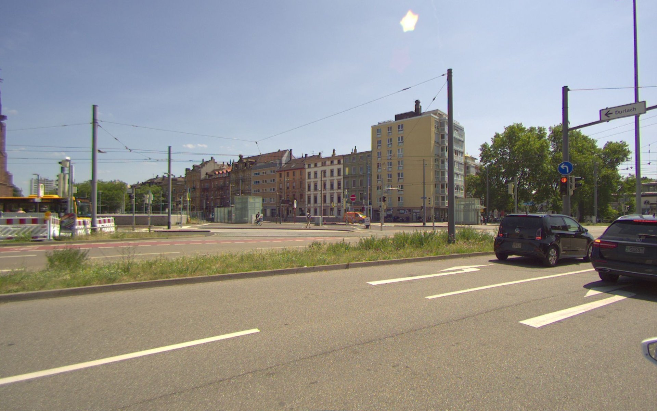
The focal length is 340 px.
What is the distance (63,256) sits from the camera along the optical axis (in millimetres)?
7637

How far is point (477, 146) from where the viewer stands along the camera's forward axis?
249 feet

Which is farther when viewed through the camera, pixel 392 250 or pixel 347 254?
pixel 392 250

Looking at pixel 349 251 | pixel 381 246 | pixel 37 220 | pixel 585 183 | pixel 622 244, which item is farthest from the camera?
pixel 585 183

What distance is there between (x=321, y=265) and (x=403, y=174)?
7193 centimetres

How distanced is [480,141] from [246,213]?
54.0m

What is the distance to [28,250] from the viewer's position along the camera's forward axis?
38.3 ft

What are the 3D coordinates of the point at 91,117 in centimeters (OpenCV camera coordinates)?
(-1332, -483, 1876)

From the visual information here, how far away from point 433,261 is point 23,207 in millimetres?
39759

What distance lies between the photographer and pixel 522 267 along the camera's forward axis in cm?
884

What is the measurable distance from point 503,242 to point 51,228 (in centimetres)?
1869

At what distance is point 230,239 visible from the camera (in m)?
17.0

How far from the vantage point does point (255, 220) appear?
4724 cm

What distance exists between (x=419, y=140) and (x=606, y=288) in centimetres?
7162

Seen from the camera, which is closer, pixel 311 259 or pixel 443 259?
pixel 311 259

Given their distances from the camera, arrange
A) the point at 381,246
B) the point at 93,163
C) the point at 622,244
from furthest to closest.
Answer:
the point at 93,163 → the point at 381,246 → the point at 622,244

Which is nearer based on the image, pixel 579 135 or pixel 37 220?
pixel 37 220

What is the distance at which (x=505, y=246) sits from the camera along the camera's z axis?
10.1 metres

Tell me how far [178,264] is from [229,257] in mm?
2101

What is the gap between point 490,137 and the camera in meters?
75.8

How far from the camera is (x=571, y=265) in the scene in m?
9.18

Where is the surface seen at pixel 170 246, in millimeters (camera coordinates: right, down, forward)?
(-6513, 1477, 13649)

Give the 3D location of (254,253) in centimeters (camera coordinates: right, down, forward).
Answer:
(-220, 127, 965)
